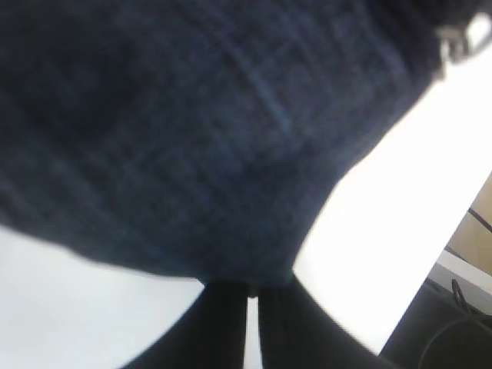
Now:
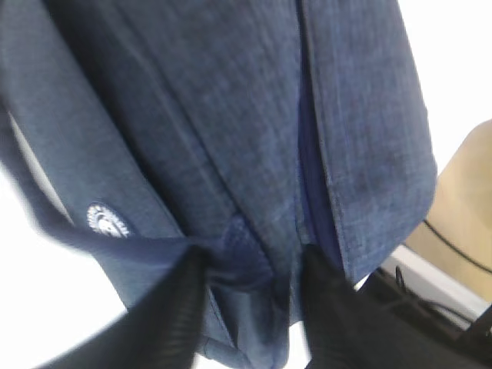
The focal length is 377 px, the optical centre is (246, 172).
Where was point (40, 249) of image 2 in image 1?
[15, 258]
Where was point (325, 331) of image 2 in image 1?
on the gripper
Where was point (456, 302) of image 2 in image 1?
out of view
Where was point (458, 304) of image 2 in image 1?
out of view
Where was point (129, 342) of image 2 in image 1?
on the gripper
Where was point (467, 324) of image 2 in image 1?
out of view
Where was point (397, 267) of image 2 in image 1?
[454, 280]
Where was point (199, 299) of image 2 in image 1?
on the gripper
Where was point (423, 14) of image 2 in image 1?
out of view
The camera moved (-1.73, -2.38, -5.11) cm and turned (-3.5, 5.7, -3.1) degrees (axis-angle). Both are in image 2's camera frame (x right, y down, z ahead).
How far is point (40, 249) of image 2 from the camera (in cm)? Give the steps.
In image 1: (15, 258)
Lens distortion: small
Corrected for the turn = (15, 258) rotated by (3.5, -5.7, 3.1) degrees = (-41, 225)
Shift in x = -41 - 40 = -81 px
Pixels from centre = -41 - 246 = -287 px
Depth = (focal length · move right - pixels from centre · move ahead) / shift = (377 · (-1.73) - (-287) · (-5.11)) / (-81) = (-652.21 - 1466.57) / (-81) = -2118.78 / (-81) = 26.2 cm
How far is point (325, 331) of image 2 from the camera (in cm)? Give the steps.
In image 1: it moves with the camera, so can't triangulate
Estimated depth ≈ 8.6 cm
